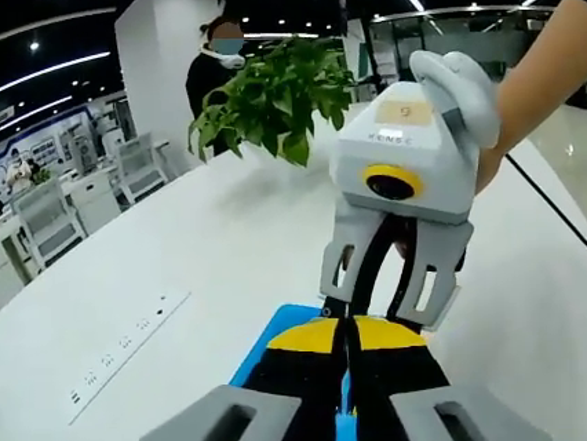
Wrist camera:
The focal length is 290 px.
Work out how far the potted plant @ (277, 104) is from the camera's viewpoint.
52.2 cm
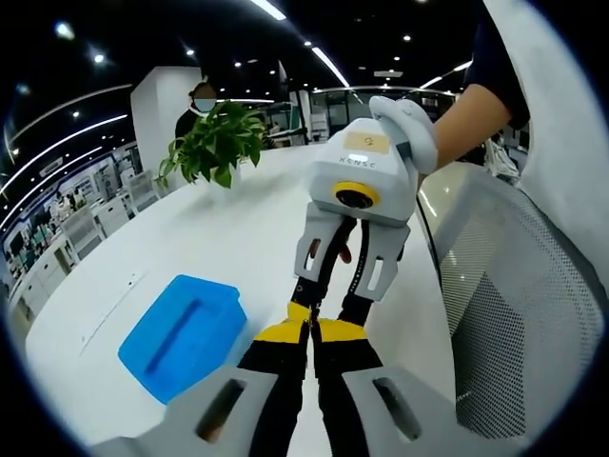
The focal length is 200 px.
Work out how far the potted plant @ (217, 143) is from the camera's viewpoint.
51.2 cm
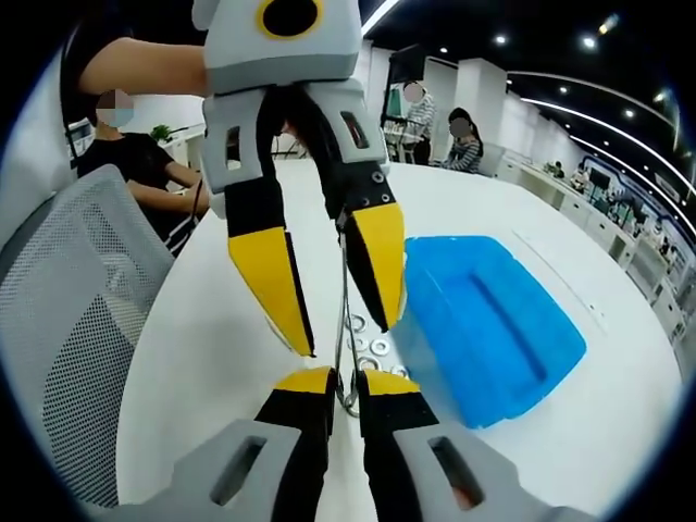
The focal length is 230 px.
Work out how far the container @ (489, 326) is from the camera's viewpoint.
18.8 cm
